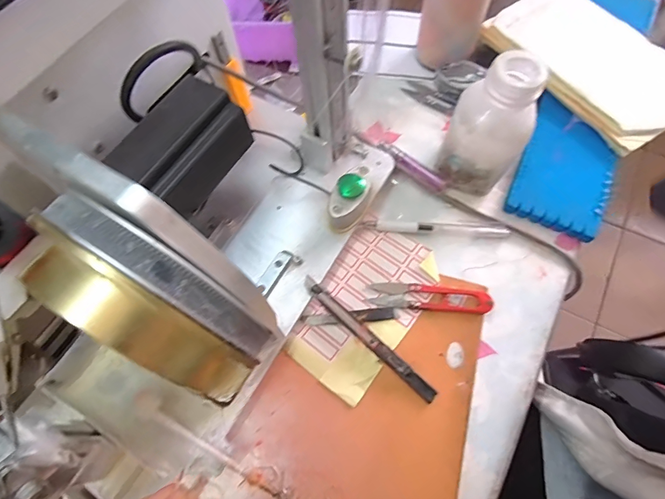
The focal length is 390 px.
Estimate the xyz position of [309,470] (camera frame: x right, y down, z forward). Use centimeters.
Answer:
(-1.7, 16.2, 28.9)

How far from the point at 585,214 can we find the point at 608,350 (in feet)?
0.588

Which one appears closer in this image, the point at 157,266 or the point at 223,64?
the point at 157,266

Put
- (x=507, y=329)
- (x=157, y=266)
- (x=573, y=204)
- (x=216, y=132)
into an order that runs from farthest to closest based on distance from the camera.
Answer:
(x=573, y=204)
(x=507, y=329)
(x=216, y=132)
(x=157, y=266)

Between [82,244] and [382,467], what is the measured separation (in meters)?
0.252

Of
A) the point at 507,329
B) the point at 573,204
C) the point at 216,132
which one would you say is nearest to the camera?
the point at 216,132

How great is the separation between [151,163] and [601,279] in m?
1.085

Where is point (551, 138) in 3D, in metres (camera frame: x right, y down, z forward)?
(0.213, -0.108, 0.383)

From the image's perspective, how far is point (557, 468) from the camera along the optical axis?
14.08 inches

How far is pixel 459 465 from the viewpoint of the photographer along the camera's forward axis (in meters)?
0.285

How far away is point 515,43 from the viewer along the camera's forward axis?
0.417 m

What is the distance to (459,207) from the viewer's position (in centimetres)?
37.2

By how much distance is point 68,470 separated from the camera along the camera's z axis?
19.4cm

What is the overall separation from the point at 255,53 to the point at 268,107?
0.081 m

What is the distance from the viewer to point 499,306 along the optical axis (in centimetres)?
33.4

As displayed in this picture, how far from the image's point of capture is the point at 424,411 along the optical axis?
0.982ft

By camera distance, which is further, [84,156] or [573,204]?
[573,204]

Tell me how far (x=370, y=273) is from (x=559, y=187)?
0.195 meters

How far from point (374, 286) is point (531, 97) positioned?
0.188 m

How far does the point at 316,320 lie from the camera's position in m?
0.330

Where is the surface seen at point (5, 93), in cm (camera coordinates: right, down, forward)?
(-15.8, -7.5, 19.1)

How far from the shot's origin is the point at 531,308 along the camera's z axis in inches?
13.02

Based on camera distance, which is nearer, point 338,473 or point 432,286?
point 338,473
